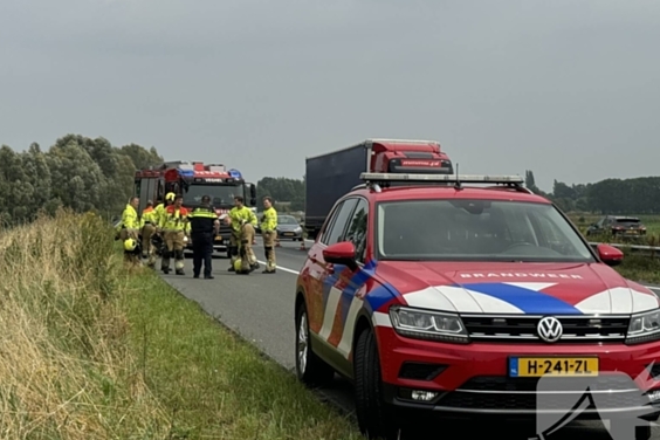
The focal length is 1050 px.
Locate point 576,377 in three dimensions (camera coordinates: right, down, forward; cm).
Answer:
(136, 87, 582)

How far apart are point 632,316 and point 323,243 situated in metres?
3.39

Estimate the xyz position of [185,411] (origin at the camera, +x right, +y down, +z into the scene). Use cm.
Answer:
(-97, 128, 699)

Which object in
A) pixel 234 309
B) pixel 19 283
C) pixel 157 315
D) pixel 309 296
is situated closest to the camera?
pixel 309 296

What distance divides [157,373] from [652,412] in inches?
159

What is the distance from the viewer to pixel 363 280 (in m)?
6.83

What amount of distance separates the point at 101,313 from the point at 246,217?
541 inches

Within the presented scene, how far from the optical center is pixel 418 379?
5.94 meters

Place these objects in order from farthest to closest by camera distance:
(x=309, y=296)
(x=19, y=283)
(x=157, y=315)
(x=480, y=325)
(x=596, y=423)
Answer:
(x=157, y=315)
(x=19, y=283)
(x=309, y=296)
(x=596, y=423)
(x=480, y=325)

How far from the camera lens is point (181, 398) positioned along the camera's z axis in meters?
7.40

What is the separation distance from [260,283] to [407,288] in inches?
604

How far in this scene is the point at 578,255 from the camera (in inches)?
287

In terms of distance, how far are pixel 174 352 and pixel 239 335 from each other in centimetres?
200

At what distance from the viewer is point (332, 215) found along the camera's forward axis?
903 cm

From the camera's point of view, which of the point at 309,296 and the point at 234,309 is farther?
the point at 234,309

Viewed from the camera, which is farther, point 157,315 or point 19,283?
point 157,315

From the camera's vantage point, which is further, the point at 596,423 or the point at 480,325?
the point at 596,423

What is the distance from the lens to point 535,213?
7.72 m

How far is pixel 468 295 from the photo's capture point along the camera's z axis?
19.7 feet

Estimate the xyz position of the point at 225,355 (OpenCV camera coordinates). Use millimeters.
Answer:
(-984, 1270, 9824)

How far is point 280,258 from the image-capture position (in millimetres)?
34341

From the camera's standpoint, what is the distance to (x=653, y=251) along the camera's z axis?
2460 centimetres

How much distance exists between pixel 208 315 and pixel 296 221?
3516 cm
